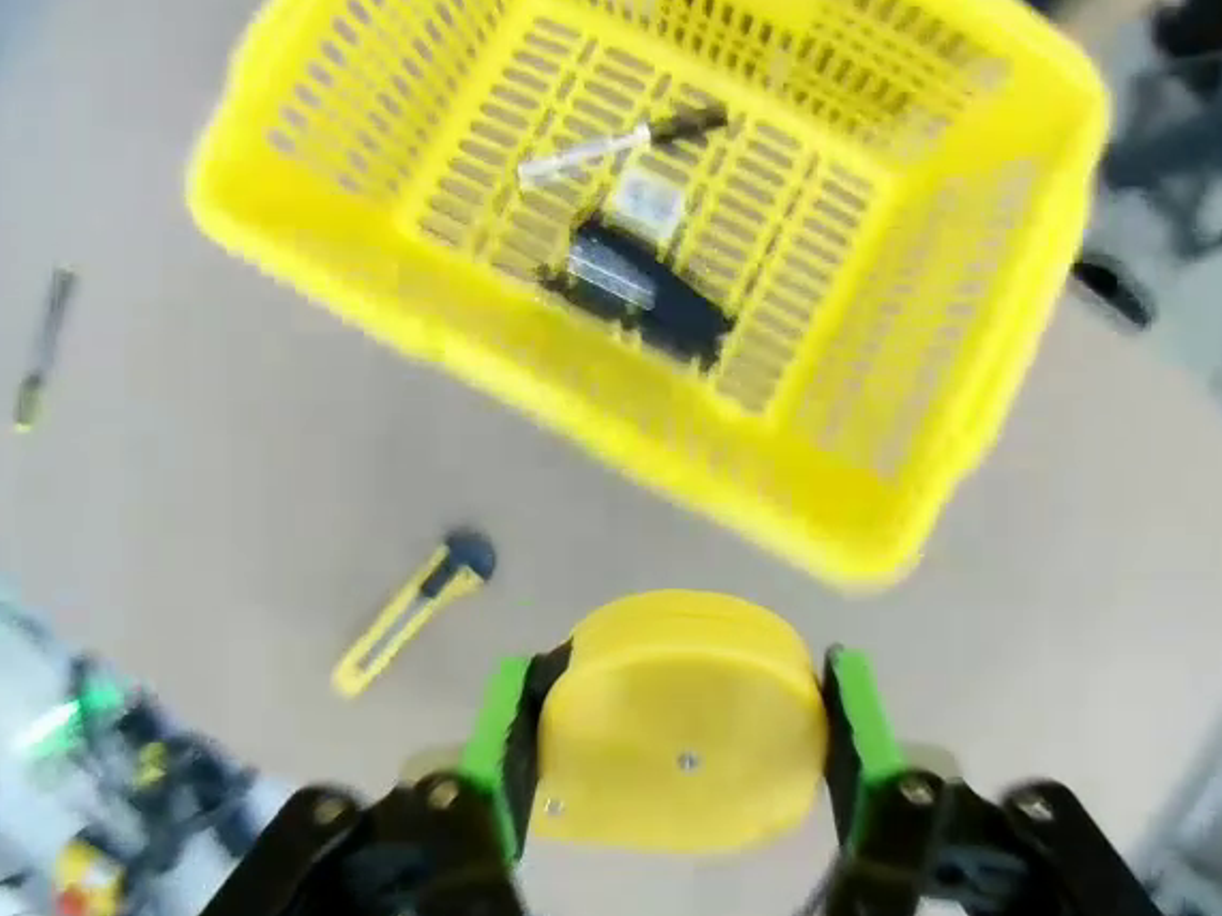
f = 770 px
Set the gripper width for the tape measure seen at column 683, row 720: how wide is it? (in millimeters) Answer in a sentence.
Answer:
A gripper closing on the tape measure seen at column 683, row 720 needs an opening of about 48 millimeters.
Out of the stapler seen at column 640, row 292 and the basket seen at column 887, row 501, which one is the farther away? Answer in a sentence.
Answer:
In terms of distance to the camera, between the stapler seen at column 640, row 292 and the basket seen at column 887, row 501 the larger belongs to the stapler.
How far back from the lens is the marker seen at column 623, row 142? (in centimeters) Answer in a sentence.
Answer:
The camera is separated from the marker seen at column 623, row 142 by 44.6 centimeters.
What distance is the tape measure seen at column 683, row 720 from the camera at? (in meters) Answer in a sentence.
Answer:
In camera coordinates, the tape measure seen at column 683, row 720 has a depth of 0.124 meters.
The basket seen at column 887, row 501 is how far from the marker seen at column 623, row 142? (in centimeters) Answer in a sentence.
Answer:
The distance from the marker seen at column 623, row 142 to the basket seen at column 887, row 501 is 27.4 centimeters.
